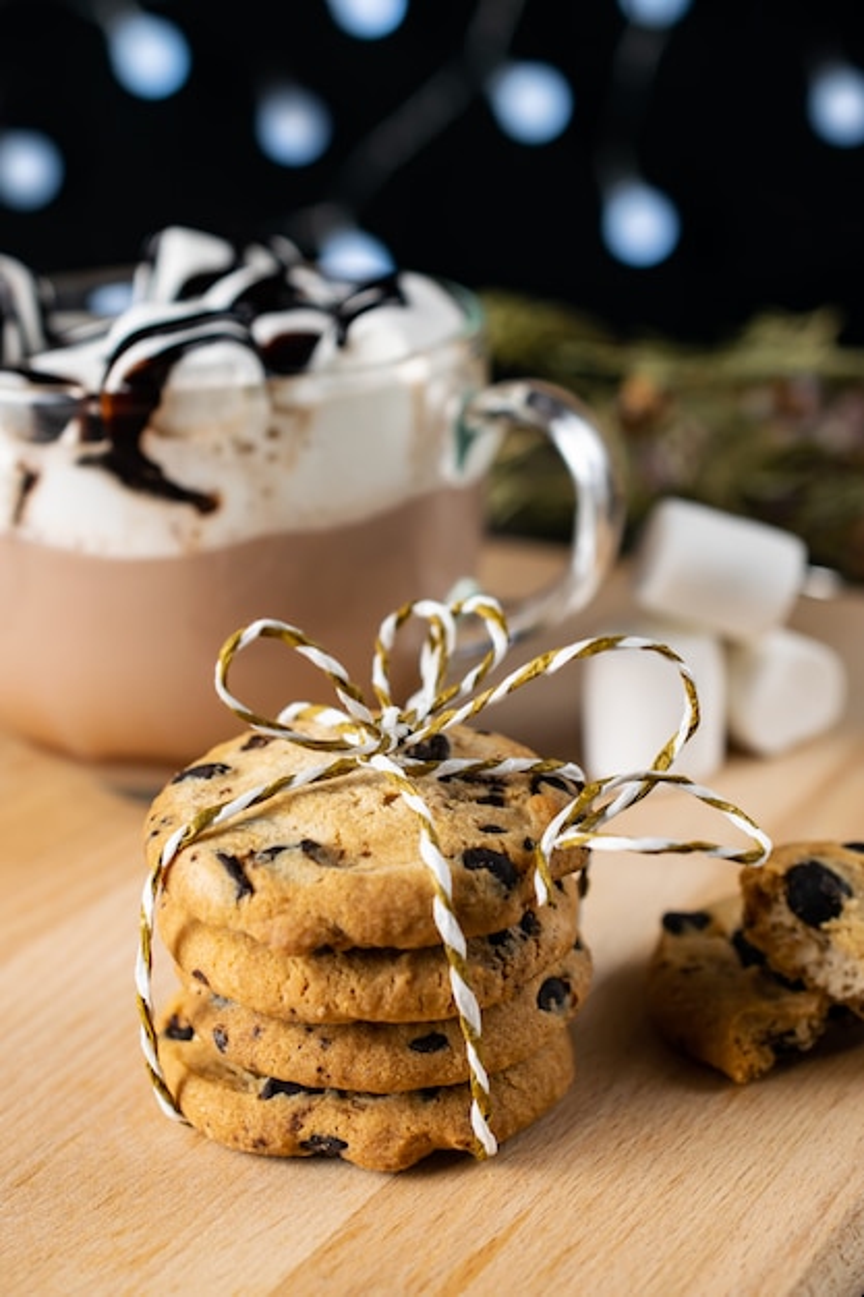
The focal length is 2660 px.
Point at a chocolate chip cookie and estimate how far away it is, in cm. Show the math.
Position in the image: (357, 846)
Edge pixels: (150, 854), (581, 850)
Size in pixels = √((581 − 150)² + (854 − 850)²) = 431 px
Actual size ≈ 5.9 cm
Depth = focal length × actual size / size in pixels = 2660 × 5.9 / 431 = 36.4 cm
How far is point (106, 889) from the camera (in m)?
0.449
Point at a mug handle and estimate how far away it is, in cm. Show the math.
Position in the image: (587, 492)
Edge pixels: (541, 382), (579, 610)
Size in pixels = √((579 − 541)² + (610 − 382)²) = 231 px
Actual size ≈ 4.1 cm
Depth = focal length × actual size / size in pixels = 2660 × 4.1 / 231 = 47.2 cm
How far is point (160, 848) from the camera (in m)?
0.370
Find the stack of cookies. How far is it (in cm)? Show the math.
Position in the image: (363, 954)
Edge pixels: (177, 962), (583, 945)
Size in pixels = √((583 − 177)² + (962 − 945)²) = 406 px
Actual size ≈ 5.6 cm
Depth = focal length × actual size / size in pixels = 2660 × 5.6 / 406 = 36.7 cm
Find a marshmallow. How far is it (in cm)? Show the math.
Position in the image: (717, 570)
Edge pixels: (639, 550), (800, 589)
Size in pixels = √((800 − 639)² + (589 − 550)²) = 166 px
Actual size ≈ 3.0 cm
Depth = focal length × actual size / size in pixels = 2660 × 3.0 / 166 = 48.1 cm
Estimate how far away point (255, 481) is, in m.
0.438
